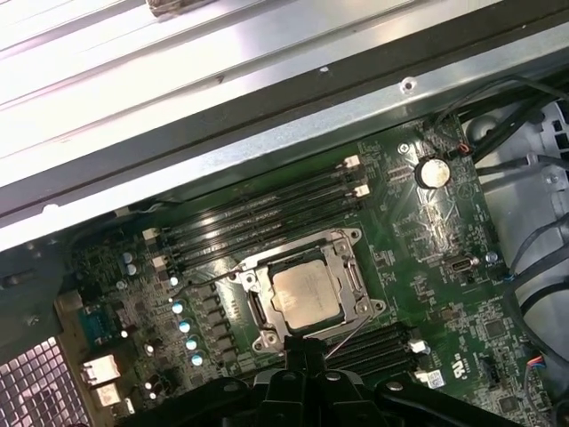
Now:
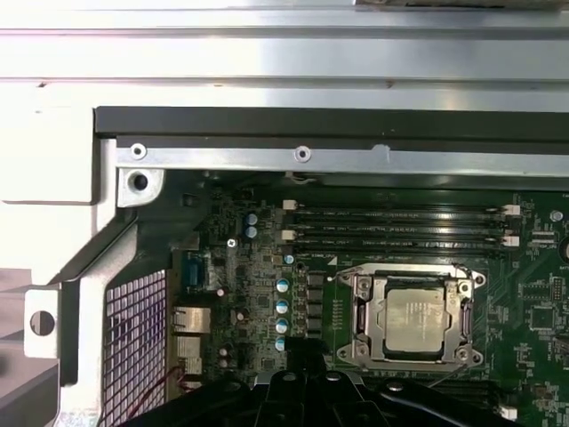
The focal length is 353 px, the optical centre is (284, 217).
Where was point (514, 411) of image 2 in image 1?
[421, 342]
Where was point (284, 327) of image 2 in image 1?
[194, 343]
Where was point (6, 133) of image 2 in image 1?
out of view
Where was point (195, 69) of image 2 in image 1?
[34, 136]
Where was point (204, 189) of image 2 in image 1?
[42, 257]
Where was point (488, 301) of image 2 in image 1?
[371, 250]
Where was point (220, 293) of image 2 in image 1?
[124, 334]
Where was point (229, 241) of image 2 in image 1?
[118, 284]
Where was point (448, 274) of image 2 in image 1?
[323, 240]
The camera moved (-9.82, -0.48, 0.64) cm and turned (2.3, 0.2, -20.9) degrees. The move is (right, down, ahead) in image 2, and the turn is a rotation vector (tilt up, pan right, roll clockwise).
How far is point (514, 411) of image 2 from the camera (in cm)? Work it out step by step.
Match in image 1: (421, 342)
Lens distortion: small
Corrected for the turn = (421, 342) rotated by (-2.3, -0.2, 20.9) degrees = (365, 399)
Shift in x = 365 − 514 = -149 px
Pixels from centre = 365 − 284 = 81 px
Depth = (focal length × move right − pixels from centre × move ahead) ÷ shift = (353 × (-9.82) − 81 × 0.64) ÷ (-149) = (-3466.46 − 51.84) ÷ (-149) = -3518.3 ÷ (-149) = 23.6 cm
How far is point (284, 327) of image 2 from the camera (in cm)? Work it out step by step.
Match in image 1: (194, 343)
Lens distortion: small
Corrected for the turn = (194, 343) rotated by (-2.3, -0.2, 20.9) degrees = (149, 318)
Shift in x = 149 − 284 = -135 px
Pixels from centre = 149 − 284 = -135 px
Depth = (focal length × move right − pixels from centre × move ahead) ÷ shift = (353 × (-9.82) − (-135) × 0.64) ÷ (-135) = (-3466.46 − (-86.4)) ÷ (-135) = -3380.06 ÷ (-135) = 25.0 cm
